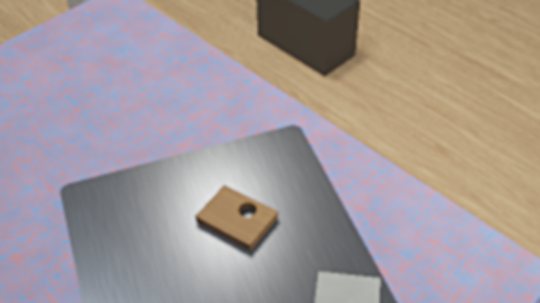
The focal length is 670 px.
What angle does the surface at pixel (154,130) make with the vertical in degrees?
90

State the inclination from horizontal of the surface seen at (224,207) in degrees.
0

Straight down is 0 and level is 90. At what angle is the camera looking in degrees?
44

